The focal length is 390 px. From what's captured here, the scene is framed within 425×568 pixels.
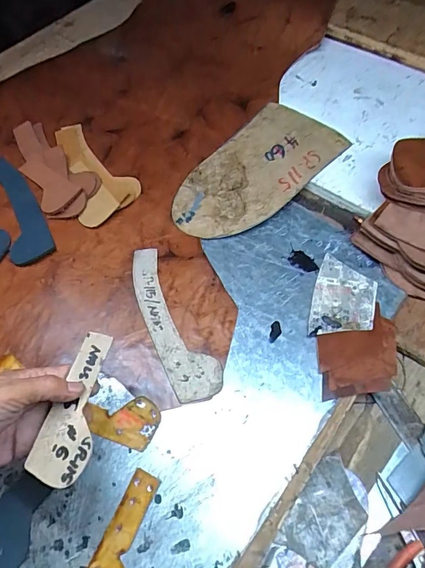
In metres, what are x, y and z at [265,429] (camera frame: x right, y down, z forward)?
(0.055, 0.150, 0.399)

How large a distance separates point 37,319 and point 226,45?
55.9cm

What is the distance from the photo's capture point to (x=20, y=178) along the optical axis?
1.908 feet

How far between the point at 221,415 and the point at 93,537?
0.16 meters

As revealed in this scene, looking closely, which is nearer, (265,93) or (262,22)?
(265,93)

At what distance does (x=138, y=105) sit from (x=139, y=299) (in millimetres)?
376

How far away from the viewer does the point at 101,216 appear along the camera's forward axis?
0.53 m

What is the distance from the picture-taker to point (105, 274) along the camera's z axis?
50.0 centimetres

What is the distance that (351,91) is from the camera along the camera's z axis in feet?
2.12

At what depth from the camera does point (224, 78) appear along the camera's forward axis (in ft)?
2.23

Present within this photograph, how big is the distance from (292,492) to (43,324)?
1.087 feet

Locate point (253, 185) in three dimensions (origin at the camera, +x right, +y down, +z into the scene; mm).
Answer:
(60, -143, 558)

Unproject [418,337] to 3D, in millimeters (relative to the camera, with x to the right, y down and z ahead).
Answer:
(242, 63, 452)

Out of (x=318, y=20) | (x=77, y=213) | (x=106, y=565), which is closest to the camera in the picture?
(x=106, y=565)

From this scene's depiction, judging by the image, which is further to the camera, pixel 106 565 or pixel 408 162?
pixel 408 162

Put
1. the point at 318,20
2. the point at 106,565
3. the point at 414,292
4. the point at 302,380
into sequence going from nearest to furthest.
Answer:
the point at 106,565 < the point at 302,380 < the point at 414,292 < the point at 318,20

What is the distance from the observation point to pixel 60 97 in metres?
0.69

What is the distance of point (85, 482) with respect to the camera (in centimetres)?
37.8

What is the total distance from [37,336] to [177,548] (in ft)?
0.89

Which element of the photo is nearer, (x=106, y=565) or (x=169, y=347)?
(x=106, y=565)

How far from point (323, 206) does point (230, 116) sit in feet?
0.73

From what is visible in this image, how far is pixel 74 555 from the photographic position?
0.34 meters

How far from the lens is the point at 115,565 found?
33.9cm
